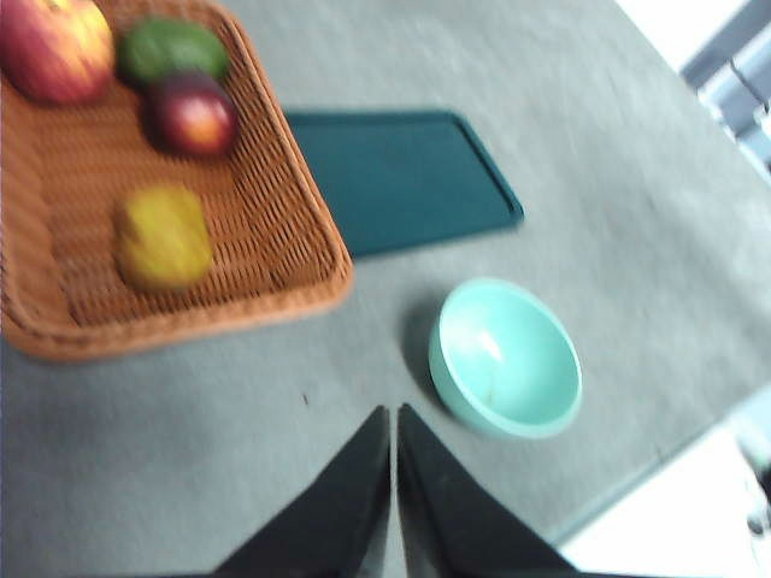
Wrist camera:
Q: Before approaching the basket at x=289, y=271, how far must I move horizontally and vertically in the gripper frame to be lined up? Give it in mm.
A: Shift 75 mm left and 52 mm down.
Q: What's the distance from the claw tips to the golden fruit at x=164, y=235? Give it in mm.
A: About 247 mm from the golden fruit at x=164, y=235.
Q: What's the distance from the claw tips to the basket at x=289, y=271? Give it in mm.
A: About 276 mm from the basket at x=289, y=271.
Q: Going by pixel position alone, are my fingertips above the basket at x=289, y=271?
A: No.
